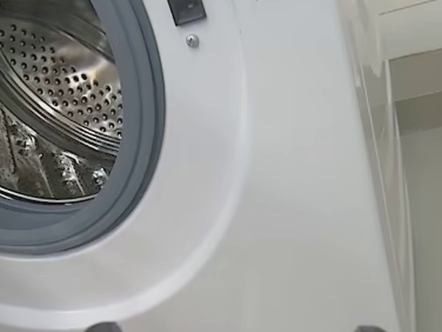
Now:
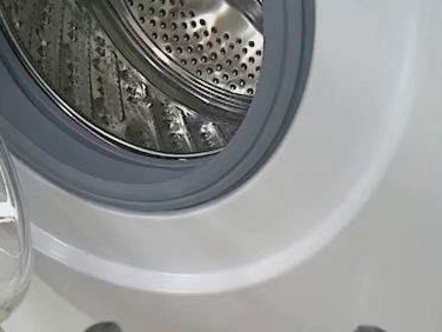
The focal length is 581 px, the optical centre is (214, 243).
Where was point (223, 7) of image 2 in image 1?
[102, 62]
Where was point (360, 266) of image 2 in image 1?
[233, 285]
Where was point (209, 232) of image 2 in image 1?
[99, 268]
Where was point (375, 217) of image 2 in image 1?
[238, 239]
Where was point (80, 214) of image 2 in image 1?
out of view
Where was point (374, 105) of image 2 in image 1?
[223, 143]
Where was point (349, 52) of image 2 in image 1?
[196, 100]
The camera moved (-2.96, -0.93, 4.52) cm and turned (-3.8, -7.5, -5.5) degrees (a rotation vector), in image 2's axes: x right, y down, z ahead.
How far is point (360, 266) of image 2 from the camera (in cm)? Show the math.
In image 1: (233, 285)
Lens distortion: small
Without the rotation = (233, 285) rotated by (3.8, 7.5, 5.5) degrees = (307, 252)
Shift in x = 307 − 360 = -53 px
Pixels from centre = 307 − 214 = 93 px
Depth = (focal length × move right − pixels from centre × move ahead) ÷ shift = (581 × (-2.96) − 93 × 4.52) ÷ (-53) = (-1719.76 − 420.36) ÷ (-53) = -2140.12 ÷ (-53) = 40.4 cm
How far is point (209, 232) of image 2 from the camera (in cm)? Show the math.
In image 1: (99, 268)
Lens distortion: small
Without the rotation = (99, 268) rotated by (3.8, 7.5, 5.5) degrees = (176, 222)
Shift in x = 176 − 209 = -33 px
Pixels from centre = 176 − 214 = -38 px
Depth = (focal length × move right − pixels from centre × move ahead) ÷ shift = (581 × (-2.96) − (-38) × 4.52) ÷ (-33) = (-1719.76 − (-171.76)) ÷ (-33) = -1548 ÷ (-33) = 46.9 cm
